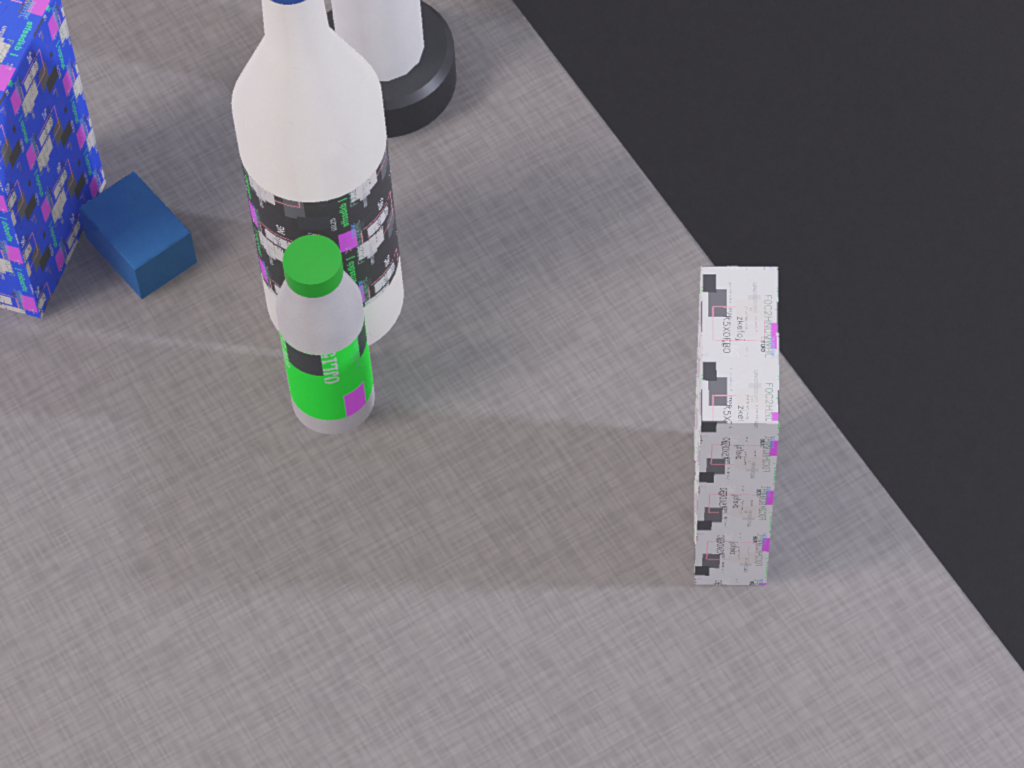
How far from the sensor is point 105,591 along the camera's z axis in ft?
5.570

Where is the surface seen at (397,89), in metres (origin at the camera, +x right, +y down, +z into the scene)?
(-0.064, -0.166, 1.815)

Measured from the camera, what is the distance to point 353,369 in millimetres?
1696

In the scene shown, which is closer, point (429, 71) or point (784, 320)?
point (429, 71)

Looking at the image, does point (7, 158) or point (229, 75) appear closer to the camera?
point (7, 158)

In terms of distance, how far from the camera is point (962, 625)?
1673mm

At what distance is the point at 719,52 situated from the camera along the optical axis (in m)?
2.805

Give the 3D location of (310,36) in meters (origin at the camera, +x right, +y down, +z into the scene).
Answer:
(-0.098, -0.168, 1.560)

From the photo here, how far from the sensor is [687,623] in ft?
5.505

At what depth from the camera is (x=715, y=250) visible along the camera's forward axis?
2.700 m

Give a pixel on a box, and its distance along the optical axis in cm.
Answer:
(735, 424), 154.3 cm

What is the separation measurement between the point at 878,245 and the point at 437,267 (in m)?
0.969

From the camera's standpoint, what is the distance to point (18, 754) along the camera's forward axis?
165.1 cm

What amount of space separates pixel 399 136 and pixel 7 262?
0.243 meters

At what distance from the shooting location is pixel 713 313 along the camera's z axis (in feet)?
5.159

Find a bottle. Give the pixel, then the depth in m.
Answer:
(324, 338), 1.658 m

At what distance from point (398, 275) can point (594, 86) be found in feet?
3.484

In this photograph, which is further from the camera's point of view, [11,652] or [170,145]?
[170,145]

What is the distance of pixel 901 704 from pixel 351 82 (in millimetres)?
423
